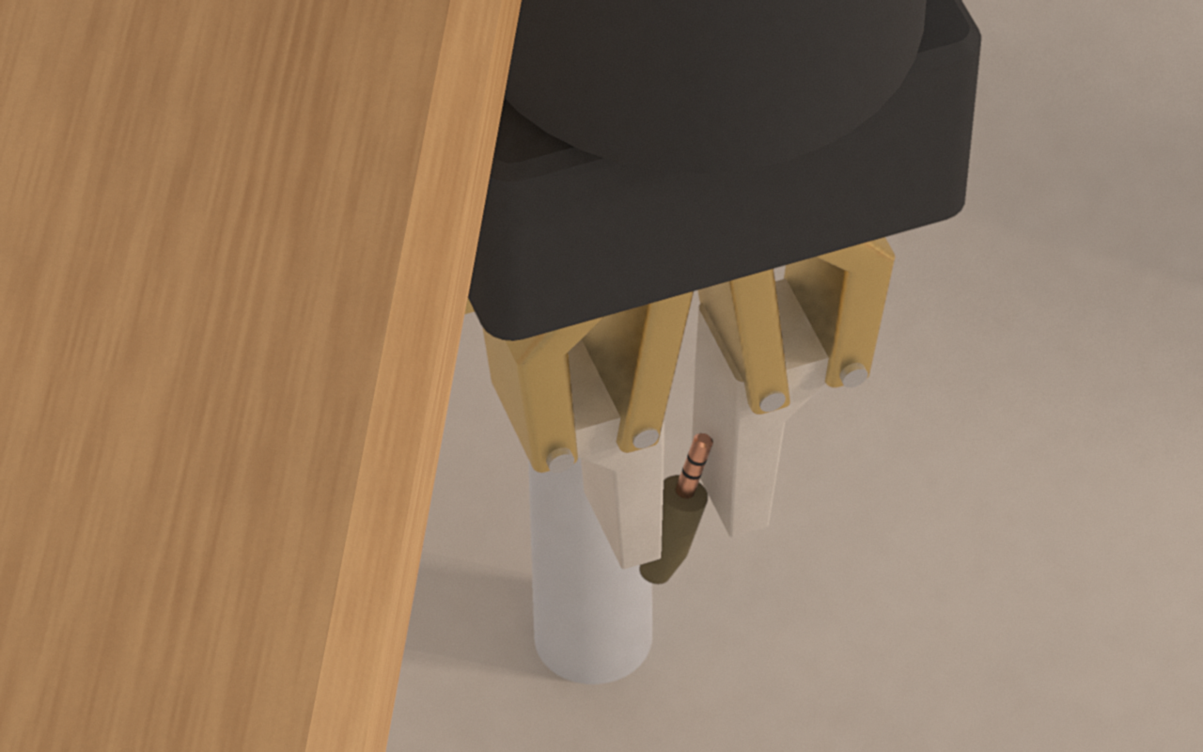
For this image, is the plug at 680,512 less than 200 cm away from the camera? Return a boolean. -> True
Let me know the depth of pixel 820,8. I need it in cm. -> 72.0
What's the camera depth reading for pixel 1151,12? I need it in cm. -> 129.7
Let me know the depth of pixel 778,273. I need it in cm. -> 124.1
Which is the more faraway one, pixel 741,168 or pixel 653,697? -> pixel 653,697
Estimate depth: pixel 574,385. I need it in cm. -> 82.3
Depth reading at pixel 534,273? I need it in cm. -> 76.3
